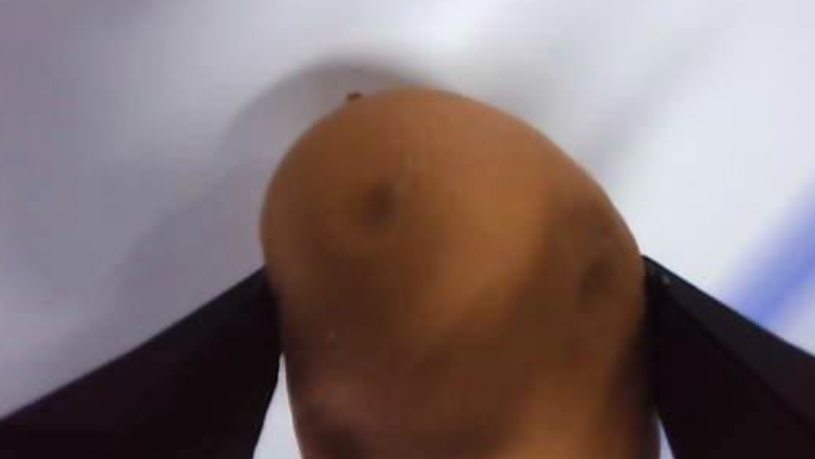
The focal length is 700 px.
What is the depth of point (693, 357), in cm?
10.4
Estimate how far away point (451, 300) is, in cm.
9.4
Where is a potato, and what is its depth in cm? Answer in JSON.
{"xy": [454, 270], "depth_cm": 9.6}
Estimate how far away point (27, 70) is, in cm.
14.4
